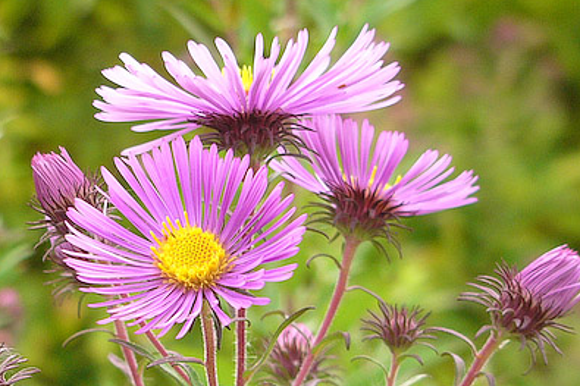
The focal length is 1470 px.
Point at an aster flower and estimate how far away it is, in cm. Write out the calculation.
Location: (250, 91)
Edges: (94, 103), (394, 77)
Size in pixels = √((394 - 94)² + (103 - 77)²) = 301 px
Actual size ≈ 4.4 cm
Distance = focal length × actual size / size in pixels = 1470 × 4.4 / 301 = 21.5 cm
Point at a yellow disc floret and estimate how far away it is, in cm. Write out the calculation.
Location: (190, 256)
Edges: (156, 239), (223, 272)
Size in pixels = √((223 - 156)² + (272 - 239)²) = 75 px
Actual size ≈ 1.1 cm
Distance = focal length × actual size / size in pixels = 1470 × 1.1 / 75 = 21.6 cm
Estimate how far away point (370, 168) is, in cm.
22.8
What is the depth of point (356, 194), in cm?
22.4
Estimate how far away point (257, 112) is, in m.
0.22
